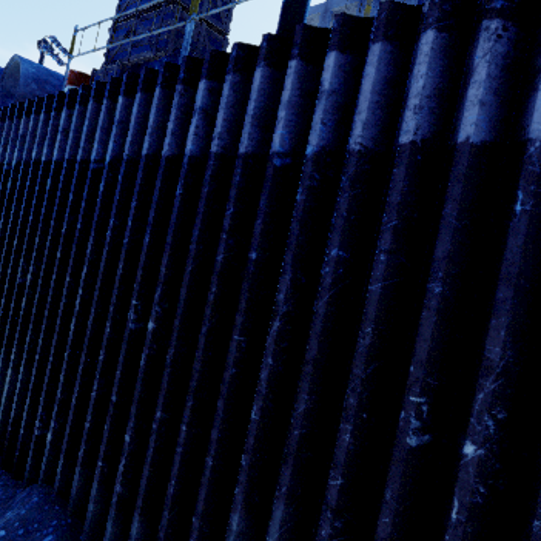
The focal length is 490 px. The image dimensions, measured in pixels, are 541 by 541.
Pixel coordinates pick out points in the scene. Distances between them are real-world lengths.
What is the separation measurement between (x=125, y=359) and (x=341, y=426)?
3.40 m

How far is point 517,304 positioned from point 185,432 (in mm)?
3556

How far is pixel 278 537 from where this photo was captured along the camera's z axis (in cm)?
398

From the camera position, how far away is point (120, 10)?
10.5 meters

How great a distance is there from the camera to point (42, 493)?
6949 mm

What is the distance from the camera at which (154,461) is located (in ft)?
18.0

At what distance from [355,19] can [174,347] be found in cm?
370

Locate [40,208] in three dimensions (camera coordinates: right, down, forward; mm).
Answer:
(-3870, -1030, 9264)

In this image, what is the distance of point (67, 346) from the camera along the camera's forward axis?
7436mm

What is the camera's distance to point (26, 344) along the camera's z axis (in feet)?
27.9

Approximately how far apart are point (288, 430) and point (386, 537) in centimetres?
121

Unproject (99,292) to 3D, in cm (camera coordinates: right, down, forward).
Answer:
(-223, 31, 701)

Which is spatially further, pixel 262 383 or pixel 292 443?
pixel 262 383

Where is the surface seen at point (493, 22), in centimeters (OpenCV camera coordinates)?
(157, -172, 333)

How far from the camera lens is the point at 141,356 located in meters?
6.22

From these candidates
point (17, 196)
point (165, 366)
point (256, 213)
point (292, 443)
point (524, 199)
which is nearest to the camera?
point (524, 199)

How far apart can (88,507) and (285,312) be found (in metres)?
3.93

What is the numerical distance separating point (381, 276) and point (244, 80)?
302 centimetres

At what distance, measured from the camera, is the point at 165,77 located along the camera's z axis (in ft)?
21.9

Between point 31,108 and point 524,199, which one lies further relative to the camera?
point 31,108

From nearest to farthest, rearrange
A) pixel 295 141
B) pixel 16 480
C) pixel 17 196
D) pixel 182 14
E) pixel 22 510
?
pixel 295 141
pixel 22 510
pixel 16 480
pixel 182 14
pixel 17 196

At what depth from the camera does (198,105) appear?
595cm
